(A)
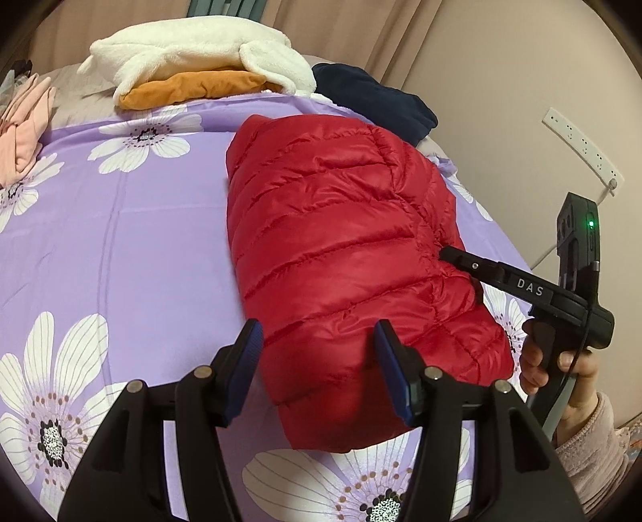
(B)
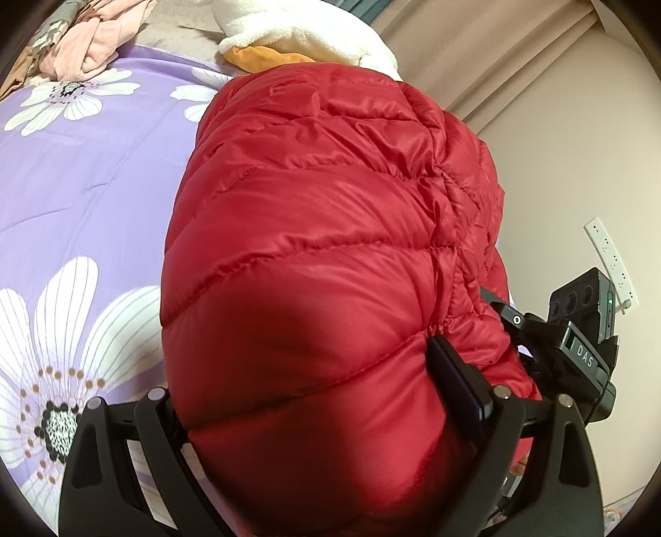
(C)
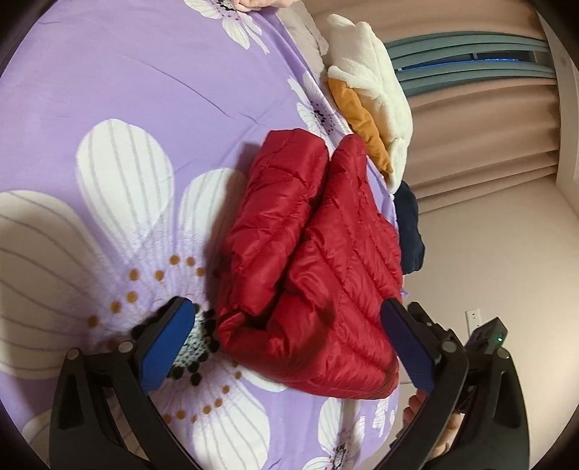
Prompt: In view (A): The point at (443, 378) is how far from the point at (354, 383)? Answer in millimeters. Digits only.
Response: 53

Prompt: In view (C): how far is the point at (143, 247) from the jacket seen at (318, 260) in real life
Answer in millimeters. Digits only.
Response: 100

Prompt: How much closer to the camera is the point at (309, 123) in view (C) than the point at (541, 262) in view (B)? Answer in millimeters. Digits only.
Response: 474

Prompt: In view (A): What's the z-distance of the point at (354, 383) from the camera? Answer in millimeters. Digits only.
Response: 113

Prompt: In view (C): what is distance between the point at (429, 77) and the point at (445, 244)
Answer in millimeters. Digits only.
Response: 1153

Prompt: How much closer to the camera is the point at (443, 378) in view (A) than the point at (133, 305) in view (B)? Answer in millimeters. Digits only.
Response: 61

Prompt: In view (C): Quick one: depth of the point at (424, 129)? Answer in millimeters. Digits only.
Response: 1121

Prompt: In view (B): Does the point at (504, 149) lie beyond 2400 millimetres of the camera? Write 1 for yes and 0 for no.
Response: 0

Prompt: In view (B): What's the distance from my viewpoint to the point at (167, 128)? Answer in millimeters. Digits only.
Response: 221

